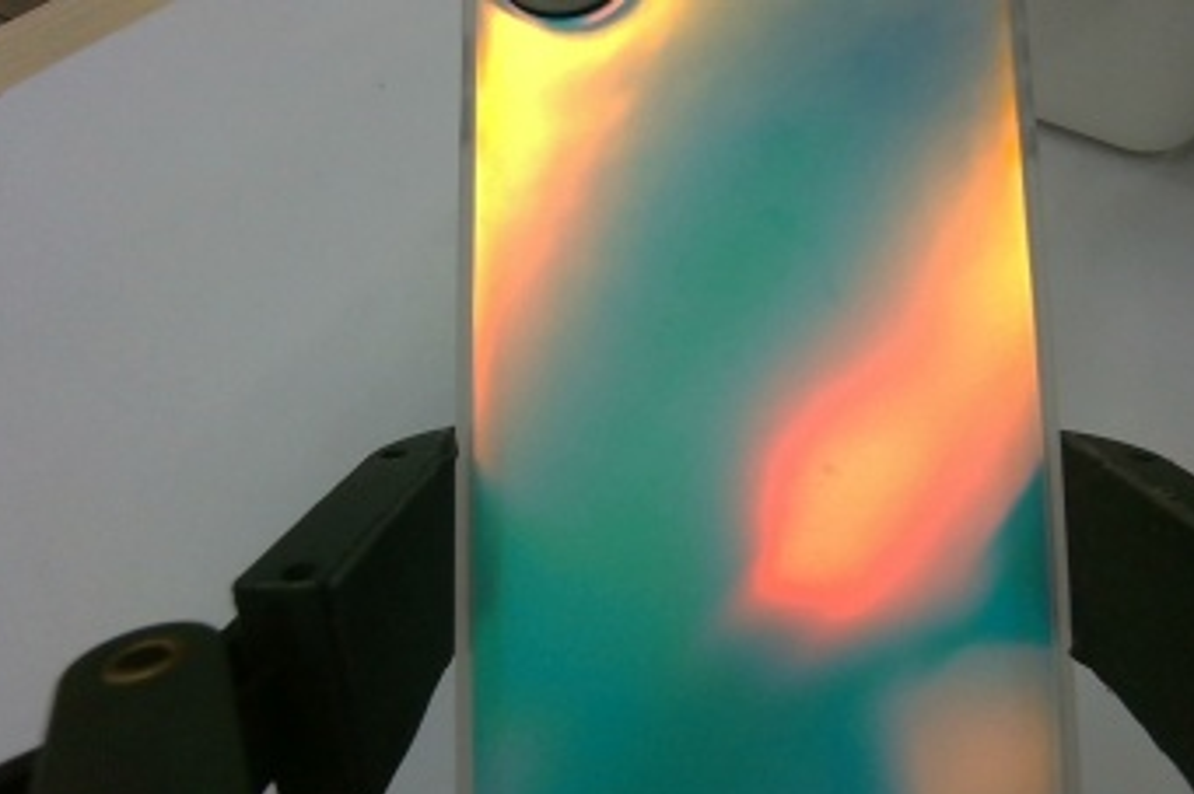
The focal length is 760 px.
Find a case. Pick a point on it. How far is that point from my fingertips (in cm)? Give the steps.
Where the fingertips would meet: pixel (758, 470), depth: about 11.4 cm
Case: pixel (758, 435), depth: about 8.0 cm
Ahead = object depth - fingertip depth = 8.0 - 11.4 = -3.4 cm
Right of the fingertips: about -0.3 cm
Down from the fingertips: about -0.6 cm
Distance = sqrt(ahead^2 + right^2 + down^2) = sqrt((-3.4)^2 + (-0.3)^2 + (-0.6)^2) = 3.5 cm
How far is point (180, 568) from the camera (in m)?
0.187
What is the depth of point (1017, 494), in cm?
8.1
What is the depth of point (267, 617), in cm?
6.5
